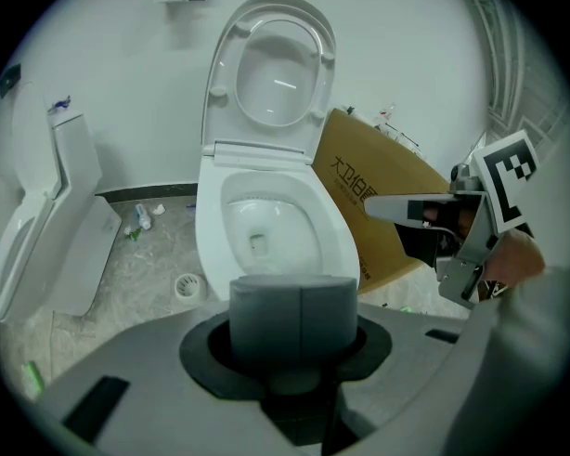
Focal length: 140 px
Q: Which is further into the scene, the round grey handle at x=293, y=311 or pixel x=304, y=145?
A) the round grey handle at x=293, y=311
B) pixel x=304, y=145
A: B
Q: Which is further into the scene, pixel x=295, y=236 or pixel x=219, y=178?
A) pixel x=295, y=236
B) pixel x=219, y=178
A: A
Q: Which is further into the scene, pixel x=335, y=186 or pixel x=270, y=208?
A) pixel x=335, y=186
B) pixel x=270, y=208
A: A
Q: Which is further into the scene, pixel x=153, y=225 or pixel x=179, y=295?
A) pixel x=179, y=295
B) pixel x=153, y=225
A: B
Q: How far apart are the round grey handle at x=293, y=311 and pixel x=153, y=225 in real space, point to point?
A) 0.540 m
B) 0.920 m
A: B
